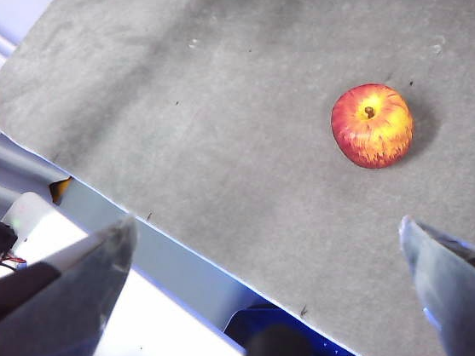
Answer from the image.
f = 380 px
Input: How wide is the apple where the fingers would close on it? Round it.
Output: about 3 in
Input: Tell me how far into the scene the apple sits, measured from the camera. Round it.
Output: about 13 in
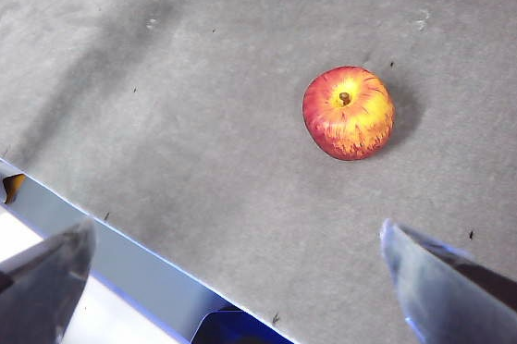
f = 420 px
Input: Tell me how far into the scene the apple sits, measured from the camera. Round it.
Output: about 12 in
